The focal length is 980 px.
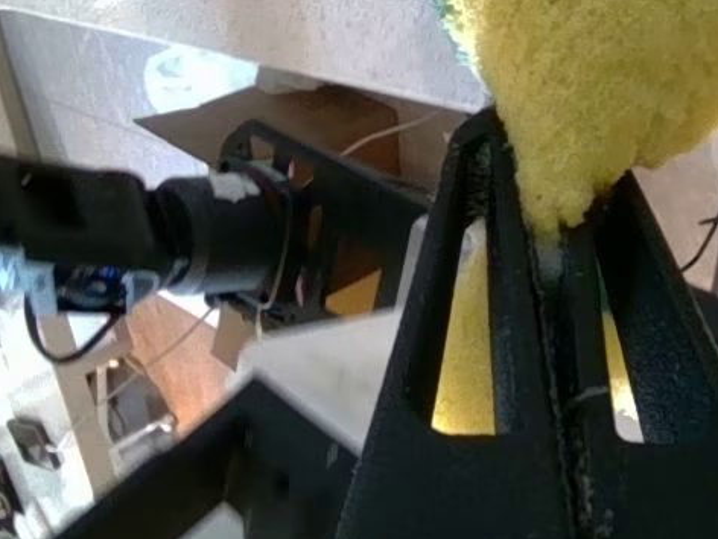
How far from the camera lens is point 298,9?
2.086 feet

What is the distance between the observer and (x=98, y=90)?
3.185 meters

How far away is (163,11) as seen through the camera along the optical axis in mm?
780

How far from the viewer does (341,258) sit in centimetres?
71.9

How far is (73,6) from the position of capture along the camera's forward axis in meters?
0.913
